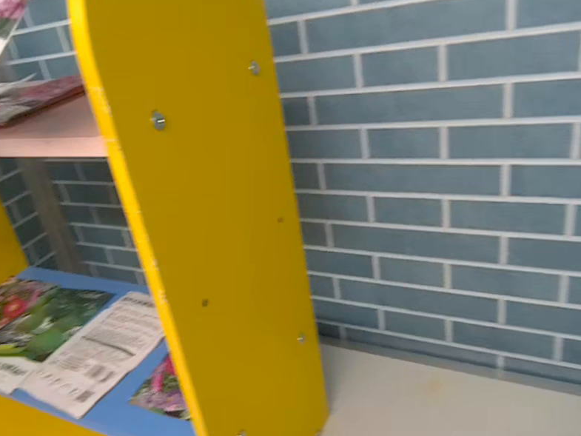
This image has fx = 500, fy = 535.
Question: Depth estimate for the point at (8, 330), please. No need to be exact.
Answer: 602 mm.

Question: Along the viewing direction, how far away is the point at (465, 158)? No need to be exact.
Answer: 568 mm.

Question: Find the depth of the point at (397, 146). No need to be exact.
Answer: 596 mm.

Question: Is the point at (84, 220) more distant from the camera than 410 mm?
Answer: Yes.

